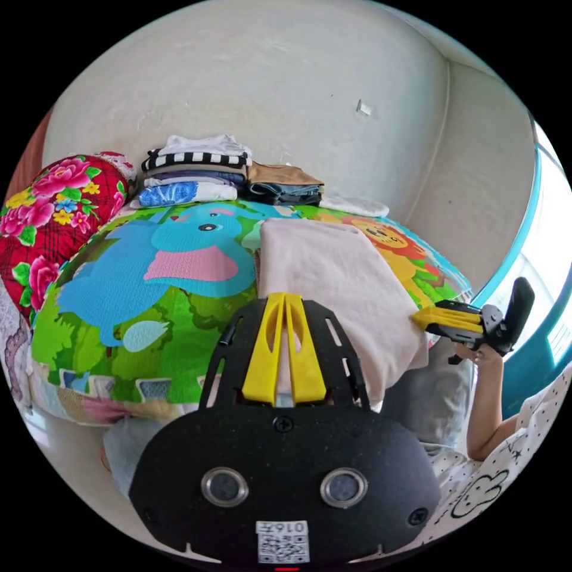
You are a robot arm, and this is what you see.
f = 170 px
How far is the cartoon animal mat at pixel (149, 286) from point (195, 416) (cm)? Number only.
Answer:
26.7
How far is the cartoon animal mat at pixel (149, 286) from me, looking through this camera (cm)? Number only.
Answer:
21.9
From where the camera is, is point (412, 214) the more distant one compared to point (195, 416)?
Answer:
yes
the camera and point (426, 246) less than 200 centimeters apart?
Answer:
yes
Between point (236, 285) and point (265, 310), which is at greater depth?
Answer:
point (236, 285)
